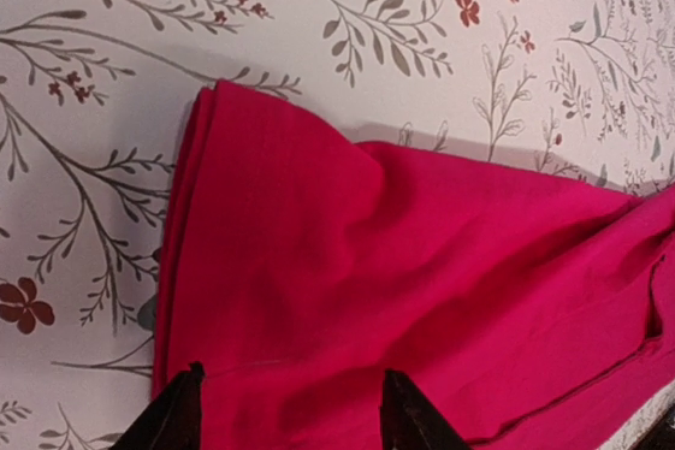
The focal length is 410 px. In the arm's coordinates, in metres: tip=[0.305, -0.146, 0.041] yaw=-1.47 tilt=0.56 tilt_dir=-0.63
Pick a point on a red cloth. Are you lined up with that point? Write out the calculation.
Red cloth: at (330, 260)
Going straight down, the gripper lands at: (255, 345)
Offset right in the picture: about 0.023 m
Offset up in the picture: about 0.027 m
Picture right, in the arm's axes = (cos(yaw), sin(yaw)) = (cos(-1.47), sin(-1.47)) = (0.101, -0.995)
Picture up, in the arm's axes = (-sin(yaw), cos(yaw)) = (0.995, 0.101)
Move = offset right * picture right + offset up * picture up = 0.023 * (0.101, -0.995) + 0.027 * (0.995, 0.101) = (0.029, -0.020) m
Target = tip + move = (0.305, -0.146) + (0.029, -0.020) = (0.334, -0.166) m
Distance to move = sqrt(0.029^2 + (-0.020)^2) = 0.035 m
Lined up (within 0.02 m)? 0.035 >= 0.02, so no
